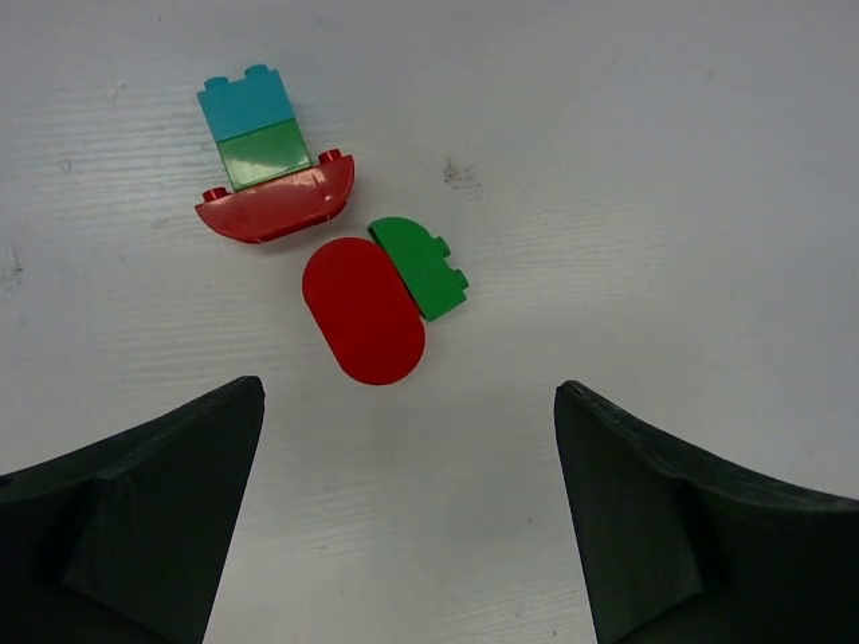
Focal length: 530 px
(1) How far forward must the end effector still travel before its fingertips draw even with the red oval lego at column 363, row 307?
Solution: The red oval lego at column 363, row 307 is 60 mm ahead.
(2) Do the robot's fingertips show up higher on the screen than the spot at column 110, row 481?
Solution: Yes.
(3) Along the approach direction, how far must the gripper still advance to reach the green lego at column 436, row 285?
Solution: 71 mm more.
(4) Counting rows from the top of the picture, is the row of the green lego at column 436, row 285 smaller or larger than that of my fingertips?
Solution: The row number is smaller for the green lego at column 436, row 285.
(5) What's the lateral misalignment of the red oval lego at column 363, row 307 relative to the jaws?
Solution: 20 mm left.
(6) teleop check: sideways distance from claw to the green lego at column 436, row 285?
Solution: Roughly 10 mm right.
